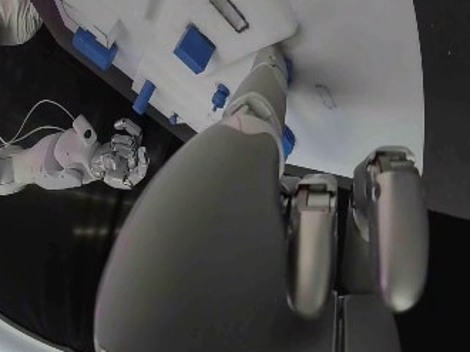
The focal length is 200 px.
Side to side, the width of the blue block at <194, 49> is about 22 mm.
